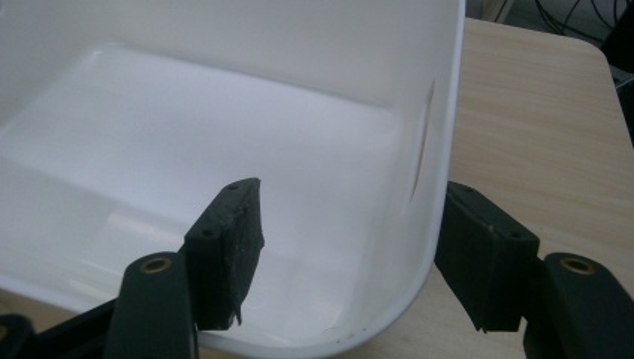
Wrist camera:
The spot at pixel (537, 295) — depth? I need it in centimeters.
6.6 cm
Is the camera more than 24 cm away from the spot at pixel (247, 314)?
no
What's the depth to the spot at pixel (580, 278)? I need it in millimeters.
60 mm
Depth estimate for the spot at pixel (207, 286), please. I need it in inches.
2.7 in
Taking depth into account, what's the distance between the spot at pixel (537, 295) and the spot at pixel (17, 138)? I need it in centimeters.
29.2 cm
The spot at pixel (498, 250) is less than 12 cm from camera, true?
yes
